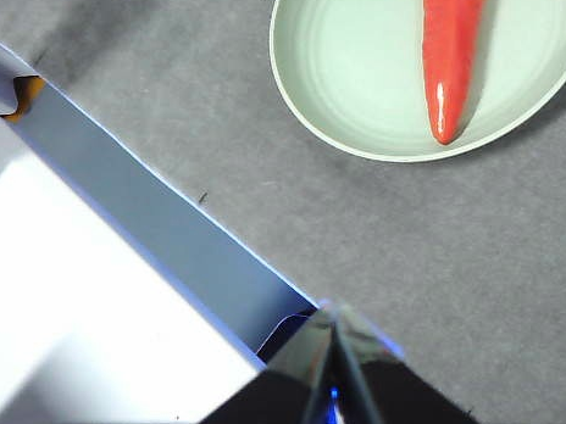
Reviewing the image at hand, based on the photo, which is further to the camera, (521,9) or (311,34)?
(311,34)

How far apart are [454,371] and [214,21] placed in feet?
1.01

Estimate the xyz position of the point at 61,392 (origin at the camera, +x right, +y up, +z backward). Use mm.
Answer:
(-150, -124, -393)

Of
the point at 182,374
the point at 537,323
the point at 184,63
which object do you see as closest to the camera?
the point at 537,323

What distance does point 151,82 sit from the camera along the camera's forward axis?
1.442 ft

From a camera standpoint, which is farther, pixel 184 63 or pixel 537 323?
pixel 184 63

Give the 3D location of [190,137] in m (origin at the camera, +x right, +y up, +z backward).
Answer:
(-0.067, 0.055, -0.410)

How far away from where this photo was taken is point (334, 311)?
125 mm

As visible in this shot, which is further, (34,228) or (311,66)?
(34,228)

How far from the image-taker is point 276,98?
0.39 meters

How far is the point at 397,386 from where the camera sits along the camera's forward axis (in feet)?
0.30

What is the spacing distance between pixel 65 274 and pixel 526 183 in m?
0.32

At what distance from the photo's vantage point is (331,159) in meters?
0.36

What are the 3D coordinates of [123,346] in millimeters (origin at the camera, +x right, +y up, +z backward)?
(-106, -90, -380)

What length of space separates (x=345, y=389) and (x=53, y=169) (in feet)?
1.34

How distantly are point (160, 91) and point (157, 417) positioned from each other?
23.5 cm

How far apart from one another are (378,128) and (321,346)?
256mm

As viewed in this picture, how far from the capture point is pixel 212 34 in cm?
42.7

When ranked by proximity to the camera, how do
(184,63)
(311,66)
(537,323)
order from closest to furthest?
1. (537,323)
2. (311,66)
3. (184,63)

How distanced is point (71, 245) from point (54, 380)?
9.5 cm

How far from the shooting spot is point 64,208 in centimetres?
43.7

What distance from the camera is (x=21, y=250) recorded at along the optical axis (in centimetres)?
44.4

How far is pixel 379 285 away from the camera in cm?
32.2
